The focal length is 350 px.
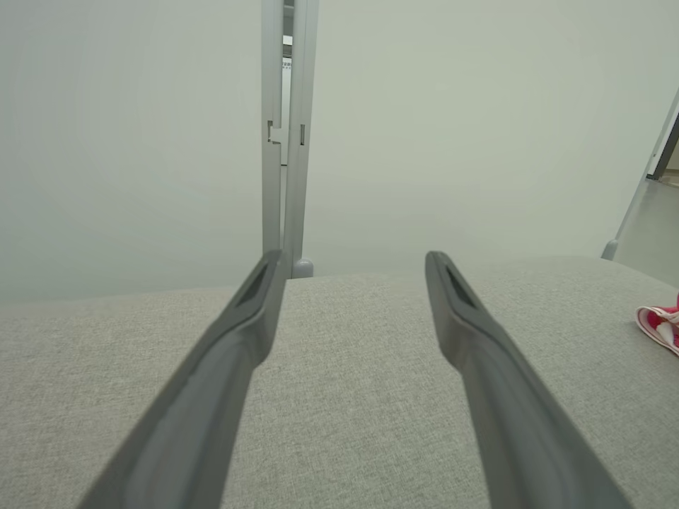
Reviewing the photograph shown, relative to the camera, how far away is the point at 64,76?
18.44 inches

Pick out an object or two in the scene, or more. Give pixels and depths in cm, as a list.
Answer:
- pale wall [105, 142]: 52.1 cm

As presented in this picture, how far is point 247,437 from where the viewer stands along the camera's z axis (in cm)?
21.1

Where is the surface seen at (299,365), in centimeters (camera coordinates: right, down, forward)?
(-3.0, 8.5, 26.8)

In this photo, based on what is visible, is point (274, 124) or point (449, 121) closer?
point (274, 124)

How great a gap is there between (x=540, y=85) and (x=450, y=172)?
263 millimetres

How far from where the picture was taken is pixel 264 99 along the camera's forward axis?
22.19 inches

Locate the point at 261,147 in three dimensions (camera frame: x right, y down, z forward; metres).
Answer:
(-0.135, -0.186, 0.596)

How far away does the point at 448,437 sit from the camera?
22.3cm

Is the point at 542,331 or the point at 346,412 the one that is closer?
the point at 346,412

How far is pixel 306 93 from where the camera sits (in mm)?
573

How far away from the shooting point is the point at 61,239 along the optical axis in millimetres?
564

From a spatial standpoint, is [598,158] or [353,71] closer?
[353,71]

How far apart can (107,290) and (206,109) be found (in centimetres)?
36.9

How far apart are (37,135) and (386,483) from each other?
0.628 m

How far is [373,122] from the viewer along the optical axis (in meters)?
0.631

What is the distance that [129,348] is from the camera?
27.1 cm

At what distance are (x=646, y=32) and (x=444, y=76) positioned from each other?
0.544 metres
